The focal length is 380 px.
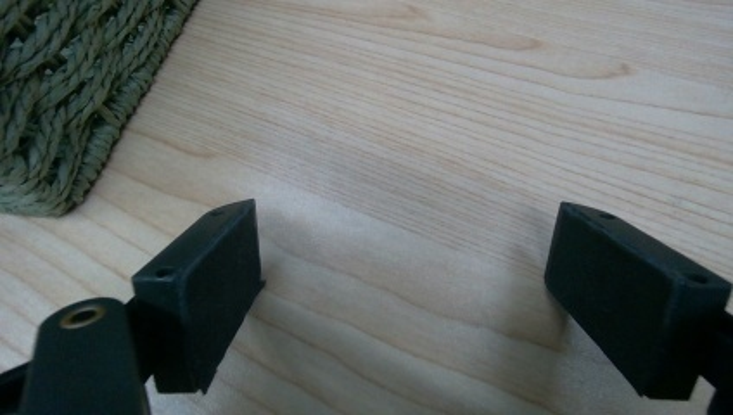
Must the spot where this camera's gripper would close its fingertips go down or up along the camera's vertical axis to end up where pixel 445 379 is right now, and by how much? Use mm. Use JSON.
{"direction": "down", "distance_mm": 35}

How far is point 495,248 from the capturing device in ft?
0.347

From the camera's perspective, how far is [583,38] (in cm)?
14.6

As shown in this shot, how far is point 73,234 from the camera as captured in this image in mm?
109

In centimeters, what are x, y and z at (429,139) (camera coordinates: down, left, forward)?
(-2.2, -2.1, 12.4)

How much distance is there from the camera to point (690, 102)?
0.427 ft

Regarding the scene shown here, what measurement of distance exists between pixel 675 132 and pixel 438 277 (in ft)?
0.318

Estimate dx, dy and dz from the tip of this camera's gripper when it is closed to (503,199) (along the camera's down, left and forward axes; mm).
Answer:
(-9, -33, 1)

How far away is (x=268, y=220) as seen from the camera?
110 mm

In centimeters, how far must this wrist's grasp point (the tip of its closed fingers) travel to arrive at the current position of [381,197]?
1.0

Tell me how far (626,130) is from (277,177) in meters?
0.116

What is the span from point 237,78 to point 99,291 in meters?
0.083

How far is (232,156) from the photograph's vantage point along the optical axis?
12.1cm

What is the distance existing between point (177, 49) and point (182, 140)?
0.046 metres

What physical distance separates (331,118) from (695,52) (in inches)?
5.54

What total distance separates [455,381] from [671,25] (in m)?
0.164

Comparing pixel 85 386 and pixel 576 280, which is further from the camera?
pixel 576 280

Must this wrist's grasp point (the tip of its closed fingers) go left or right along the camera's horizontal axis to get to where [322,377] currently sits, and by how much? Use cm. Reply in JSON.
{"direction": "left", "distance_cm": 1.9}

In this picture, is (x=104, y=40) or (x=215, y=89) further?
(x=215, y=89)

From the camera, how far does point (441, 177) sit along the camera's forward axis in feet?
0.384

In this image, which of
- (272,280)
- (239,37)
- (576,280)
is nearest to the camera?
(576,280)

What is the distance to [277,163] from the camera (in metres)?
0.120

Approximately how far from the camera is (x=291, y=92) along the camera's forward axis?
134 mm

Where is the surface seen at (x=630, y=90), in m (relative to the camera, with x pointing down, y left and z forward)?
(-0.042, -0.094, 0.133)

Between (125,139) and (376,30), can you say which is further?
(376,30)

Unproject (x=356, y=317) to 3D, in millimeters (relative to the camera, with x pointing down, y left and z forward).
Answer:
(29, 2, 97)

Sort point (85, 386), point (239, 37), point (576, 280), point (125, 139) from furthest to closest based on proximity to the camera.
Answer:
point (239, 37) > point (125, 139) > point (576, 280) > point (85, 386)
